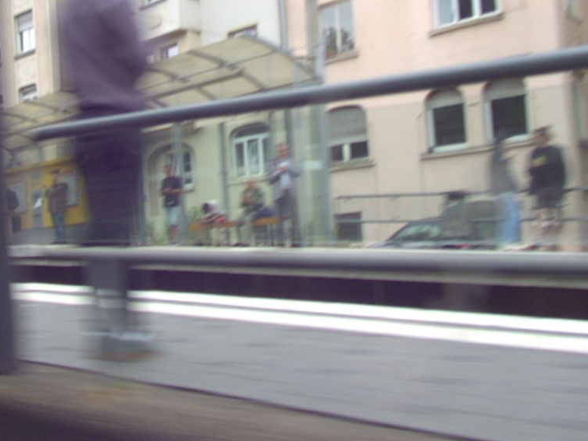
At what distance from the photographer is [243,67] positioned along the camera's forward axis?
1404 centimetres

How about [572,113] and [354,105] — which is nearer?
[354,105]

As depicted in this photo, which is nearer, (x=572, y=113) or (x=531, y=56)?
(x=531, y=56)

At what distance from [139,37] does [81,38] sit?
0.27 m

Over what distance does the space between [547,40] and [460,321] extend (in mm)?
2129

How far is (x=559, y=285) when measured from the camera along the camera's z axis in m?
10.0

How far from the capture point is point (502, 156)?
1193 centimetres

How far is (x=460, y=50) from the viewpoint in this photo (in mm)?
1800

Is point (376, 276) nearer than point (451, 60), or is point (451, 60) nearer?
point (451, 60)

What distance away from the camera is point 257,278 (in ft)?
43.3

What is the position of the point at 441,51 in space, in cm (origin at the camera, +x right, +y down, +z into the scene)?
(33, -38, 186)

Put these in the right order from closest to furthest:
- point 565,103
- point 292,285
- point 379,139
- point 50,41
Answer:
point 379,139 < point 50,41 < point 292,285 < point 565,103

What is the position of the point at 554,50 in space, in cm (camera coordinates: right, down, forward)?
(54, -35, 176)

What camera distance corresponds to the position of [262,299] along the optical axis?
43.4ft

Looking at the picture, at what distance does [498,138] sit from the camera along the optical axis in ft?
39.4

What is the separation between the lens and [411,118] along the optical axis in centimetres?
2339

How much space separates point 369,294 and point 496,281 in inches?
88.1

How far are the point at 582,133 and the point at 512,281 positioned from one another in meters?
13.9

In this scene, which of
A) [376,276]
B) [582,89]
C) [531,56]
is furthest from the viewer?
[582,89]

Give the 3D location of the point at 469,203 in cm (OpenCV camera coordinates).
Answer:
(38, -4, 183)

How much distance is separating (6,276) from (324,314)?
1496 cm

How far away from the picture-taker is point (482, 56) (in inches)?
71.4

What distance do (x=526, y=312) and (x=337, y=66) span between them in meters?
9.41
